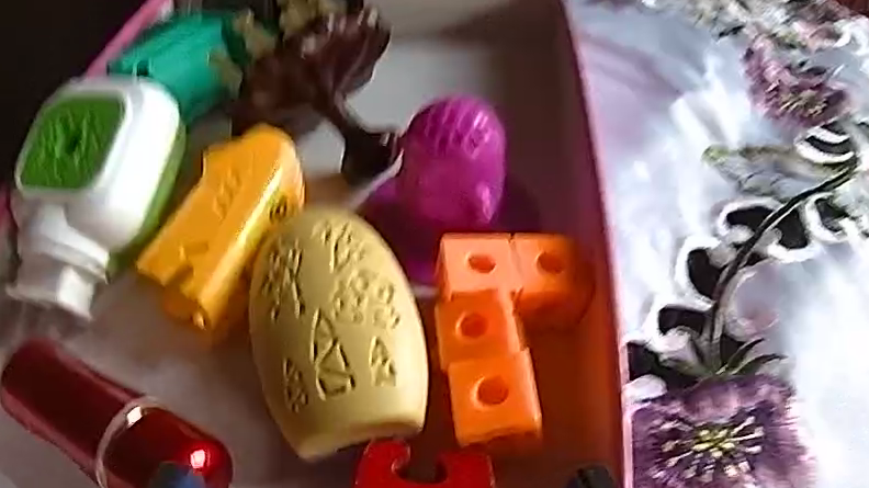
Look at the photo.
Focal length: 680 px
### Which side of centre, right or left, is the only one the red cylinder at (121, 437) is absent from?
right

### If the arm was aimed at the orange block at (474, 322) but stopped at the red cylinder at (121, 437), on which side of its target did it miss, left or right?
left

